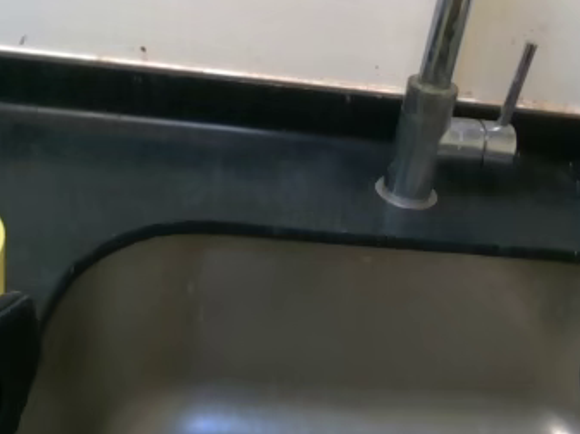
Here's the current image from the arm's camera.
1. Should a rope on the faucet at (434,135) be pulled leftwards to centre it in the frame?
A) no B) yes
B
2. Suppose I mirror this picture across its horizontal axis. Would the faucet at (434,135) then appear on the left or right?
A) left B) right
B
